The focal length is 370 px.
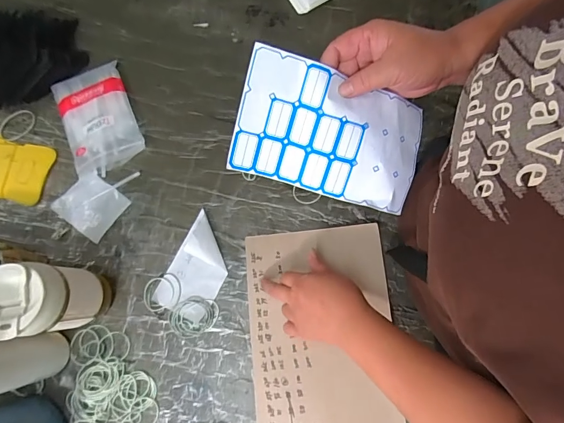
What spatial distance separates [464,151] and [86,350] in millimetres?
555

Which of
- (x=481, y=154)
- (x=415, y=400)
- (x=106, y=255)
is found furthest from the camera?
(x=106, y=255)

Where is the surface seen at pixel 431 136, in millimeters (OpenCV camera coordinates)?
(236, -118, 575)

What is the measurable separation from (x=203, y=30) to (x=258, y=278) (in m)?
0.436

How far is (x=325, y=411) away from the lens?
498mm

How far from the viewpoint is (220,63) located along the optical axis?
63.3 centimetres

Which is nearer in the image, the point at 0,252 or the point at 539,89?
the point at 539,89

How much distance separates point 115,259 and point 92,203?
0.098 metres

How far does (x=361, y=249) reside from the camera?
54.3 cm

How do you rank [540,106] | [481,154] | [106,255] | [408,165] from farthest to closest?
[106,255] → [408,165] → [481,154] → [540,106]

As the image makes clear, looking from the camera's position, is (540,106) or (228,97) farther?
(228,97)

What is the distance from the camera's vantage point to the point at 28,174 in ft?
1.973

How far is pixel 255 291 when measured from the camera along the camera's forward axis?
54.6cm

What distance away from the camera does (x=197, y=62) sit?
63.4 centimetres

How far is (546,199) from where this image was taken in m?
0.202

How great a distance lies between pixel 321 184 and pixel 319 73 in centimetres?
10.7

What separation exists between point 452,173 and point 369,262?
285 mm

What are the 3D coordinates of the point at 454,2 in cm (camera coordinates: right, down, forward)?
(29.8, -36.0, 62.7)

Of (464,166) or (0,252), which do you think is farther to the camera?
(0,252)

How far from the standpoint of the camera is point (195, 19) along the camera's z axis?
648 millimetres

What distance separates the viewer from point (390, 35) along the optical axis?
0.324 metres

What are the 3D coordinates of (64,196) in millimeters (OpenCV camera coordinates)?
(-343, -23, 596)

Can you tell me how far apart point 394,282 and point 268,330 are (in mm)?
196
